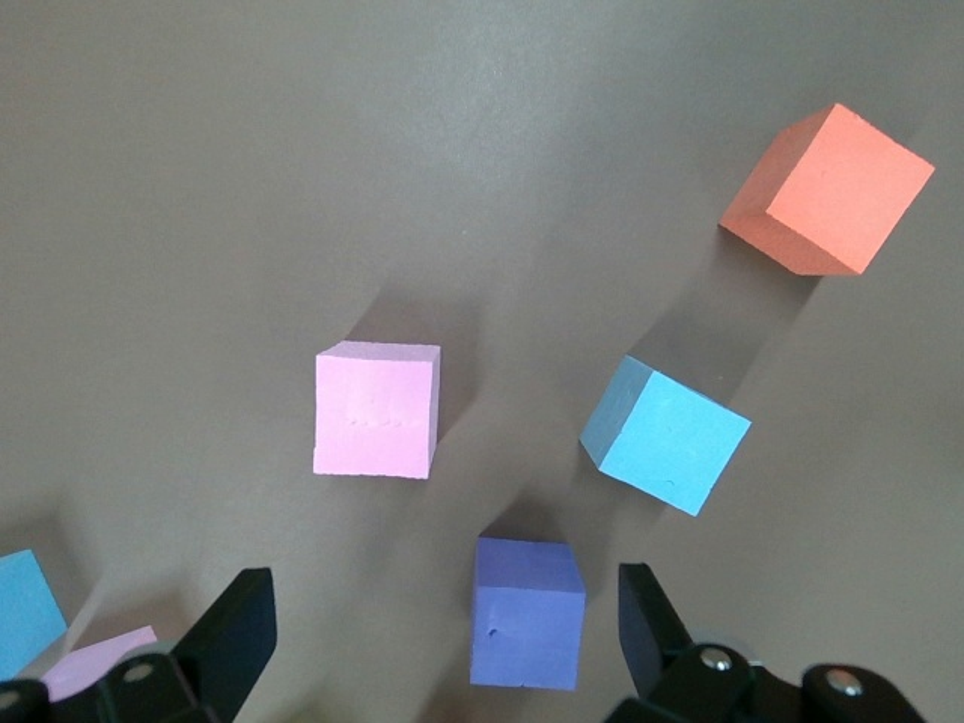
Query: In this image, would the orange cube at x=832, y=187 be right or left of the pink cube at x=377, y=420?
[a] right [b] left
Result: a
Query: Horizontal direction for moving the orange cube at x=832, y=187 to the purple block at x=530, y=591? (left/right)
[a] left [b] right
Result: a
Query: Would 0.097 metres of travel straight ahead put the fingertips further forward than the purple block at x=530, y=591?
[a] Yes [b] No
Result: b
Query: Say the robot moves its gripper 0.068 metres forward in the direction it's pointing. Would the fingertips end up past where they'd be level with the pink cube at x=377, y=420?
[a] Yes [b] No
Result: b
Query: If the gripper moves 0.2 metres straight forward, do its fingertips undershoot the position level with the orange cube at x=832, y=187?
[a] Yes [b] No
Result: b
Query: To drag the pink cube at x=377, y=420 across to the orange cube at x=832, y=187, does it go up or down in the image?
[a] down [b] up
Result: b
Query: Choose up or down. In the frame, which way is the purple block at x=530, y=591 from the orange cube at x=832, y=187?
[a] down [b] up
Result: a
